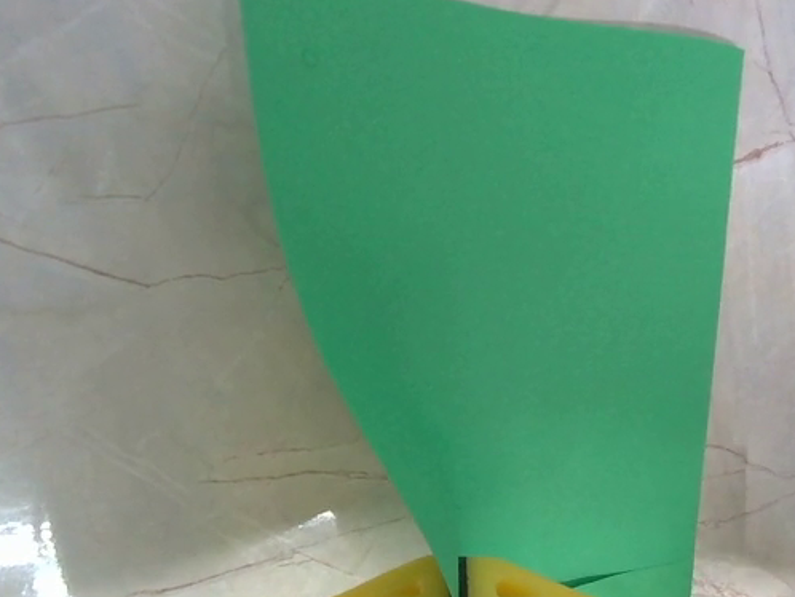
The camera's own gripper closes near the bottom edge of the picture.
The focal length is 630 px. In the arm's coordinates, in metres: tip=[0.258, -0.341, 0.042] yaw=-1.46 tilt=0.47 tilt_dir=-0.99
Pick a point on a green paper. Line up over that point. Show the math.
Green paper: pixel (513, 289)
Going straight down, the gripper lands at: (407, 522)
Error right in the picture ≈ 0.020 m
Error up in the picture ≈ 0.042 m
Picture right, in the arm's axes = (cos(yaw), sin(yaw)) = (cos(-1.46), sin(-1.46)) = (0.111, -0.994)
Picture up, in the arm's axes = (-sin(yaw), cos(yaw)) = (0.994, 0.111)
Move = error right · picture right + error up · picture up = 0.020 · (0.111, -0.994) + 0.042 · (0.994, 0.111) = (0.044, -0.015) m
New position = tip + move = (0.258, -0.341) + (0.044, -0.015) = (0.302, -0.356) m
Length of the move = √(0.044² + (-0.015)²) = 0.046 m
Lined up already (within 0.02 m)? 0.046 ≥ 0.02, so no
